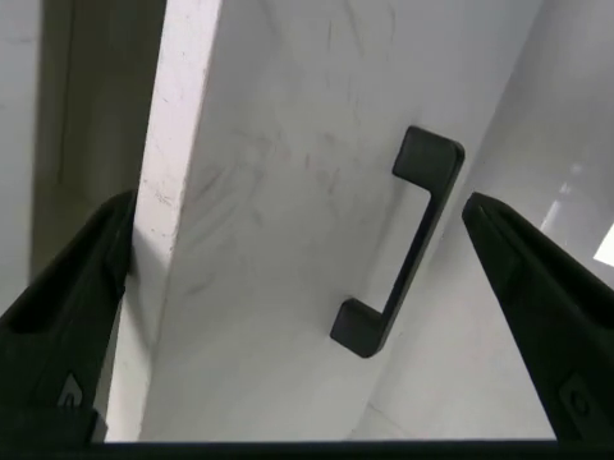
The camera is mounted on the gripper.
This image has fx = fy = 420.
Work out how far the surface at 578,205 is from the camera's viewpoint.
50cm
Work out how far the surface at 566,220 is from the camera's viewpoint.
51cm
Work out how far the surface at 494,363 is from the camera's viewpoint.
57cm
Work out how far the surface at 499,355 is from the camera's viewpoint.
56cm
Work out how far the surface at 397,382 is from the camera's viewpoint.
63cm
